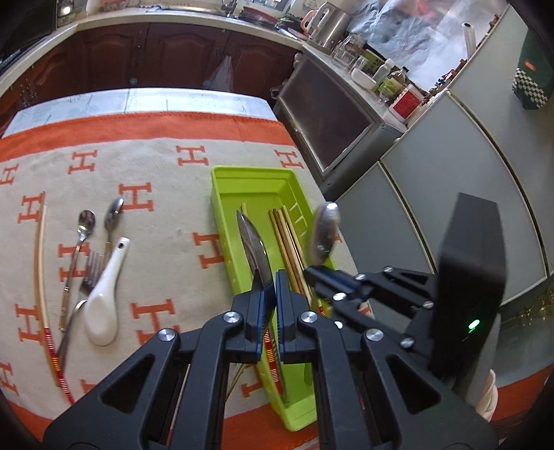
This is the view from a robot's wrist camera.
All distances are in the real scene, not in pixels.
The spot at (x=392, y=78) and the spot at (x=399, y=254): distance? Reply in plain English.
Straight-line distance, the spot at (x=392, y=78) to the spot at (x=399, y=254): 28.4 inches.
Next, the distance between the spot at (x=181, y=225) and the spot at (x=122, y=83). Use a full sentence.
The direct distance between the spot at (x=181, y=225) and the spot at (x=122, y=83) works out to 37.2 inches.
Next: the spot at (x=181, y=225) or the spot at (x=392, y=78), which is closer to the camera? Use a full sentence.
Comparing how far the spot at (x=181, y=225) and the spot at (x=392, y=78) are from the camera, the nearer is the spot at (x=181, y=225).
